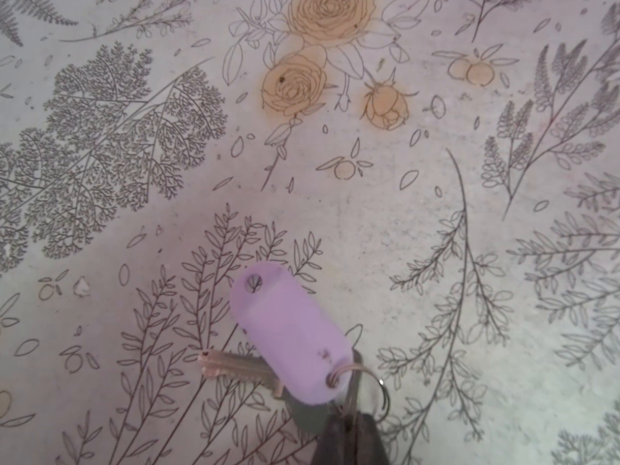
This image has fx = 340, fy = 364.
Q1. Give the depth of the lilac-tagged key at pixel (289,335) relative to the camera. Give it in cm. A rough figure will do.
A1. 10cm

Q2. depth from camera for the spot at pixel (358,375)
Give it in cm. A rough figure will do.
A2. 10cm

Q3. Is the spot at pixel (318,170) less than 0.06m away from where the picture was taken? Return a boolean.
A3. False

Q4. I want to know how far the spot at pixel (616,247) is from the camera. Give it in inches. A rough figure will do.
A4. 4in

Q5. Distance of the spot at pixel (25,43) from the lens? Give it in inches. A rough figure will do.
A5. 7in

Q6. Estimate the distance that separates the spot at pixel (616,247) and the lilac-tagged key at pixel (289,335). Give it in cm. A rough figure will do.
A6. 10cm

